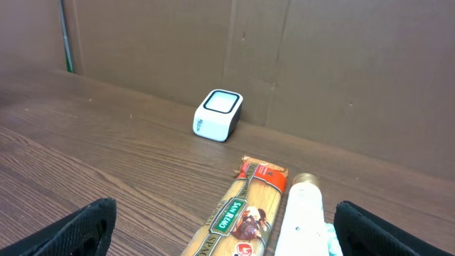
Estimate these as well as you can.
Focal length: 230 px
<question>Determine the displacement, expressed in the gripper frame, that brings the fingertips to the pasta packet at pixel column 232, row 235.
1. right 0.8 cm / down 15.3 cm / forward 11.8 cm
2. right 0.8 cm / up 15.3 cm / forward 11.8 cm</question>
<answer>1</answer>
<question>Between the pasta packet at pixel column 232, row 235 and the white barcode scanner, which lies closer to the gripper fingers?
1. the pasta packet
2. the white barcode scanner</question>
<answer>1</answer>
